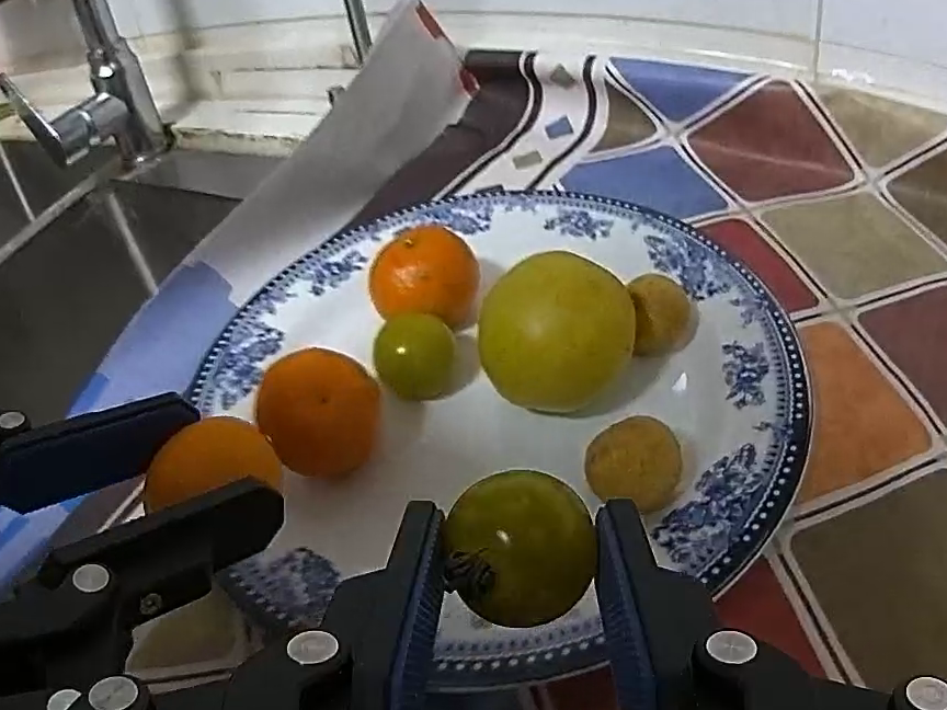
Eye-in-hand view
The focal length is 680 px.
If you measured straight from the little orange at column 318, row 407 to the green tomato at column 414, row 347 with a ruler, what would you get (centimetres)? I get 4.2 centimetres.
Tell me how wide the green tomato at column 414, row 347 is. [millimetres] Just about 28 millimetres.
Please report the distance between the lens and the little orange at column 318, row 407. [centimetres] Roughly 19.6 centimetres.
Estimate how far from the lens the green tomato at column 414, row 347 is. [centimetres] 22.5 centimetres or so.
